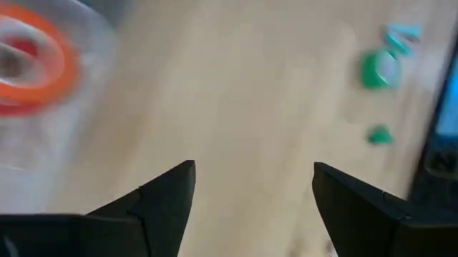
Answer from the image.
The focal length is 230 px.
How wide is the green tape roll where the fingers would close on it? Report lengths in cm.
6.1 cm
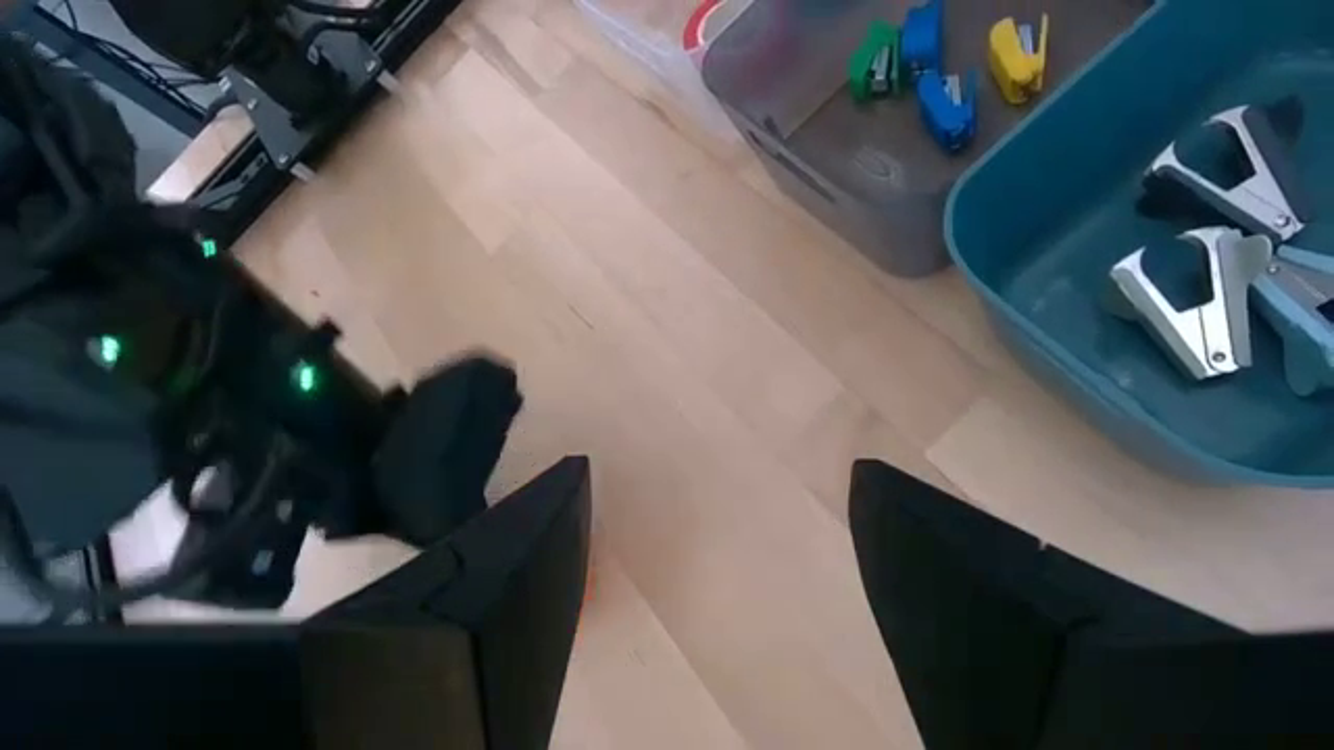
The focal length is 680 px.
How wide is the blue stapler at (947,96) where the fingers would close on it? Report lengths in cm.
2.4 cm
